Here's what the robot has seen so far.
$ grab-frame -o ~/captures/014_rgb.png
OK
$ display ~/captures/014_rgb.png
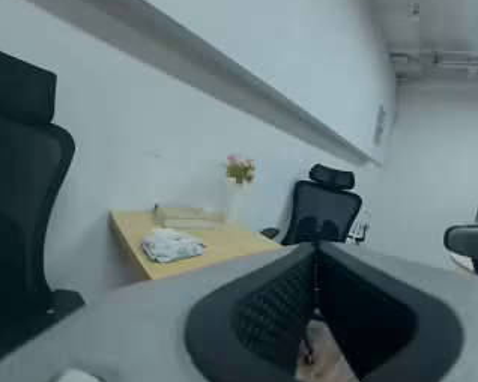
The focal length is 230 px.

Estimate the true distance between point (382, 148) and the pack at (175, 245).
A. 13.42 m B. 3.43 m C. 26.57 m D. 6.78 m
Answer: B
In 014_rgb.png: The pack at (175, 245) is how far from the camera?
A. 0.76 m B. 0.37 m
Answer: A
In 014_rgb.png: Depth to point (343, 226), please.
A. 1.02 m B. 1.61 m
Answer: B
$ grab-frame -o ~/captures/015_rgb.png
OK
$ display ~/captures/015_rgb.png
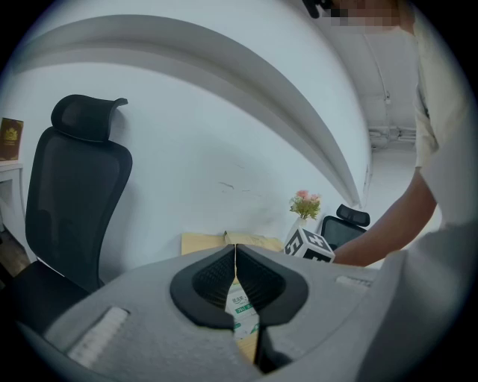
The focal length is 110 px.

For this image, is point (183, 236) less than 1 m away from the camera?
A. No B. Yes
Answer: B
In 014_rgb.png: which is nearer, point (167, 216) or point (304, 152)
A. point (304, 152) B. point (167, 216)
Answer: B
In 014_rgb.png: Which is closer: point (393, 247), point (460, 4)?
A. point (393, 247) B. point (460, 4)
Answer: B
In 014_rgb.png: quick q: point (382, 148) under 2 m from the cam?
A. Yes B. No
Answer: B
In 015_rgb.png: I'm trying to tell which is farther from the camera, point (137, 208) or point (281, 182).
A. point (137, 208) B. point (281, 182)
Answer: B
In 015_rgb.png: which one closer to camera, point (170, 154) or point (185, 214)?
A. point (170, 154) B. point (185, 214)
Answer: A
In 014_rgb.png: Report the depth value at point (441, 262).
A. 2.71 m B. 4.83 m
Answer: A
